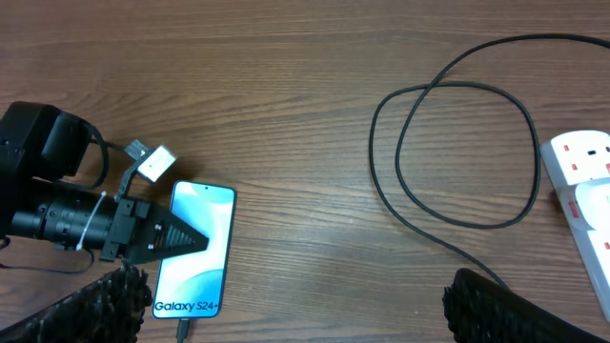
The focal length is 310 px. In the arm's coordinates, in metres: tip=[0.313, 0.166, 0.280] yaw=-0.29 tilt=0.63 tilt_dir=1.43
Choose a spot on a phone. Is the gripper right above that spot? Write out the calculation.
Phone: at (192, 272)
Going straight down, the gripper lands at: (328, 245)
Gap right in the picture ≈ -0.161 m
Gap up in the picture ≈ -0.033 m
Picture right, in the arm's axes = (cos(yaw), sin(yaw)) = (cos(-0.29), sin(-0.29)) = (0.958, -0.286)
Picture up, in the arm's axes = (-sin(yaw), cos(yaw)) = (0.286, 0.958)
Move = gap right · picture right + gap up · picture up = -0.161 · (0.958, -0.286) + (-0.033) · (0.286, 0.958) = (-0.164, 0.014) m
Goal = tip + move = (0.313, 0.166) + (-0.164, 0.014) = (0.149, 0.180) m
Length of the move = √((-0.164)² + 0.014²) = 0.165 m
Lined up (within 0.02 m)? 0.165 ≥ 0.02, so no
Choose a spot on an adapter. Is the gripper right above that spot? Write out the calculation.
Adapter: at (577, 151)
Going straight down, the gripper lands at: (328, 245)
Gap right in the picture ≈ 0.276 m
Gap up in the picture ≈ 0.104 m
Picture right, in the arm's axes = (cos(yaw), sin(yaw)) = (cos(-0.29), sin(-0.29)) = (0.958, -0.286)
Picture up, in the arm's axes = (-sin(yaw), cos(yaw)) = (0.286, 0.958)
Move = gap right · picture right + gap up · picture up = 0.276 · (0.958, -0.286) + 0.104 · (0.286, 0.958) = (0.294, 0.021) m
Goal = tip + move = (0.313, 0.166) + (0.294, 0.021) = (0.607, 0.187) m
Length of the move = √(0.294² + 0.021²) = 0.295 m
Lined up (within 0.02 m)? 0.295 ≥ 0.02, so no
